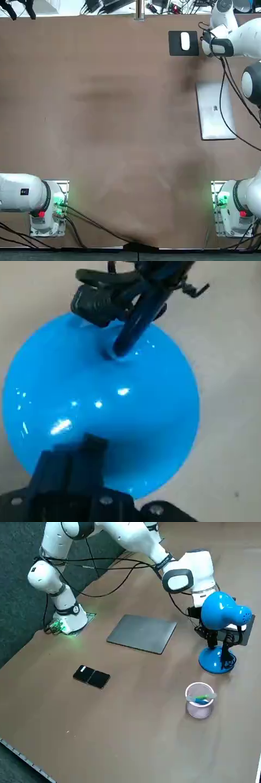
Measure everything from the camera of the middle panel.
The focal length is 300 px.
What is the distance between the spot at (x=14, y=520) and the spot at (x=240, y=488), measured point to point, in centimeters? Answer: ~18.1 cm
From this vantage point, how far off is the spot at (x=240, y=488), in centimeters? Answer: It's 22.6 cm away.
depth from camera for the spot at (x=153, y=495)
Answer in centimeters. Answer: 21.2 cm from the camera.
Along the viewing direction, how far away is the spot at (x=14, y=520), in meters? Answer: Somewhere near 0.085 m.
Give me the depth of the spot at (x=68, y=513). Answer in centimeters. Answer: It's about 10.7 cm away.
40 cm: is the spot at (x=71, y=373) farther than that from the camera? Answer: Nope
